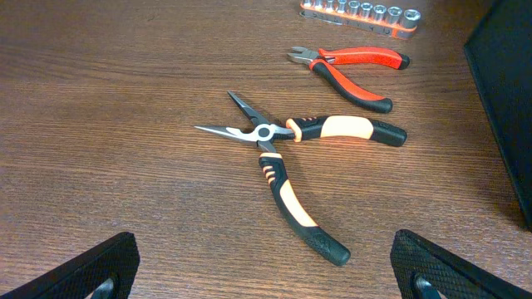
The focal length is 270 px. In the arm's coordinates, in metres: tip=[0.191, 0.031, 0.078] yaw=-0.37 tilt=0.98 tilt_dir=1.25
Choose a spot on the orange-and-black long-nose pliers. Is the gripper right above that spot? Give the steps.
Orange-and-black long-nose pliers: at (309, 128)
Spot straight below the gripper: (275, 273)
Error right in the picture ≈ 0.028 m
Error up in the picture ≈ 0.101 m
Picture right, in the arm's axes = (cos(yaw), sin(yaw)) = (cos(-0.37), sin(-0.37)) = (0.932, -0.362)
Picture up, in the arm's axes = (-sin(yaw), cos(yaw)) = (0.362, 0.932)
Move = error right × picture right + error up × picture up = 0.028 × (0.932, -0.362) + 0.101 × (0.362, 0.932) = (0.063, 0.084) m
Target = tip + move = (0.191, 0.031) + (0.063, 0.084) = (0.254, 0.115) m
Length of the move = √(0.063² + 0.084²) = 0.105 m
Lined up (within 0.02 m)? 0.105 ≥ 0.02, so no
